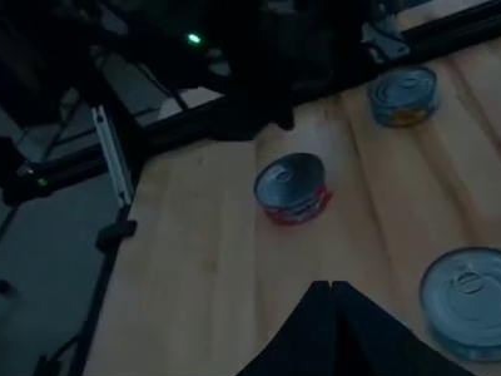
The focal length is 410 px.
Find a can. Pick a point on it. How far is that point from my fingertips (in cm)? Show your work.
Where the fingertips would meet: at (330, 296), depth ≈ 10.9 cm
Can: at (481, 286), depth ≈ 30.7 cm
Forward = object depth − fingertip depth = 30.7 − 10.9 = 19.8 cm
Right of the fingertips ≈ 13.4 cm
Down from the fingertips ≈ 2.6 cm
Distance = √(forward² + right² + down²) = √(19.8² + 13.4² + 2.6²) = 24.0 cm
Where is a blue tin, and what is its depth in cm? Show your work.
Location: (403, 92)
Opposite edges: (370, 101), (437, 93)
Span in the image = √((437 − 370)² + (101 − 93)²) = 67 px
Actual span ≈ 8.0 cm
Depth = focal length × actual span ÷ span in the image = 410 × 8.0 ÷ 67 = 49.0 cm
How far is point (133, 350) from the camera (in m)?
0.419
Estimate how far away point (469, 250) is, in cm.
32.9
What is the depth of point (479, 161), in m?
0.427
